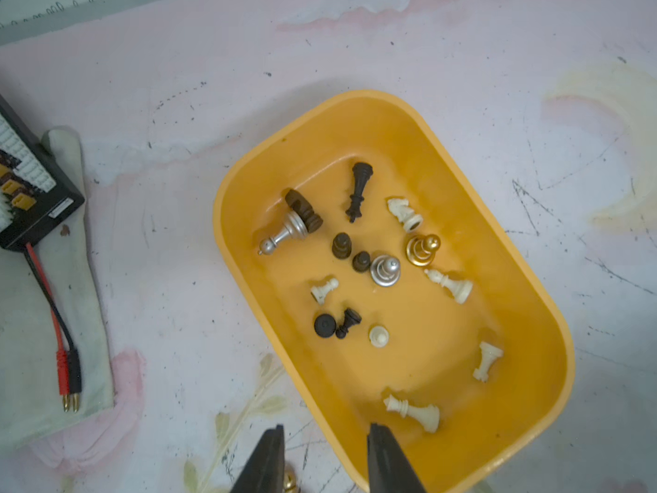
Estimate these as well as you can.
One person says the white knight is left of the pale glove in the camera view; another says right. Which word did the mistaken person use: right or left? left
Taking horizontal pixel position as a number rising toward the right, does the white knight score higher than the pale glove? yes
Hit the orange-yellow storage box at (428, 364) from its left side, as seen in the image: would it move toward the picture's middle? no
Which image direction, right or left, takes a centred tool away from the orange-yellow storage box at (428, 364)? left
